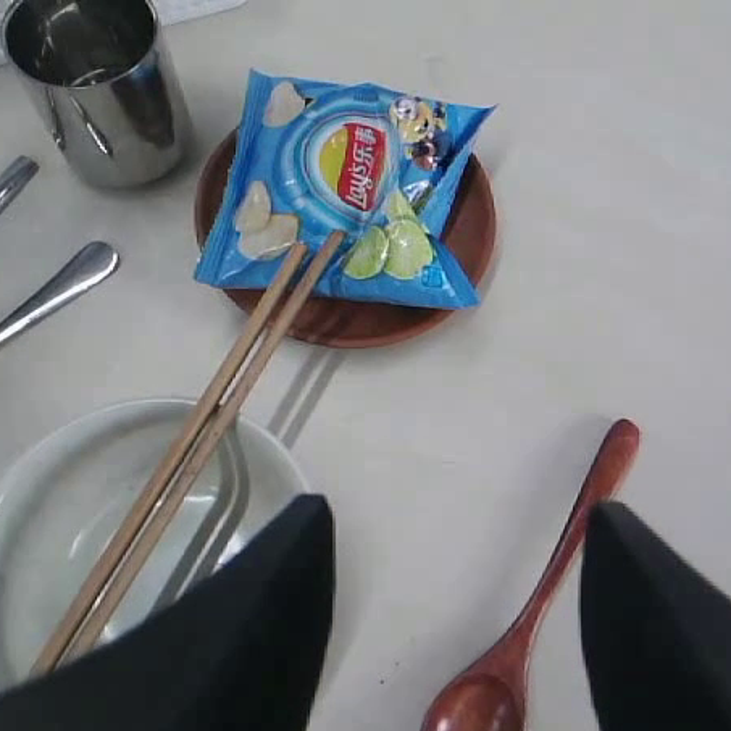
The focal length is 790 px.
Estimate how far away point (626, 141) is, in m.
0.453
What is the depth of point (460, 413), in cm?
38.2
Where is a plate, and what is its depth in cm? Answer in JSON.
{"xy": [329, 321], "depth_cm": 38.3}
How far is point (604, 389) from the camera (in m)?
0.393
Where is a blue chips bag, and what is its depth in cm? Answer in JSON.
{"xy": [365, 160], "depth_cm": 37.7}
